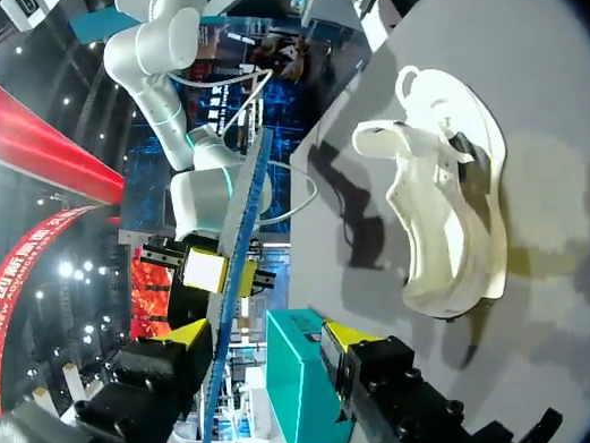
Q: Need depth of pixel column 151, row 198 from the camera. Reply in plain English.
A: Roughly 7.3 ft from the viewpoint.
Q: Along the camera's viewing axis, how much farther is pixel column 321, row 33 than pixel column 472, row 232? Reply in plain English.
A: Roughly 5.9 ft farther from the camera.
Q: Need the farther of pixel column 284, row 384 and pixel column 280, row 44 from the camera. Reply in plain English.
A: It's pixel column 280, row 44.
Q: What's the camera's distance to pixel column 304, row 92? Reply in plain English.
A: Pixel column 304, row 92 sits about 9.1 ft away.
Q: What's the depth to pixel column 101, row 220? Reply in plain English.
A: Pixel column 101, row 220 sits about 12.2 ft away.
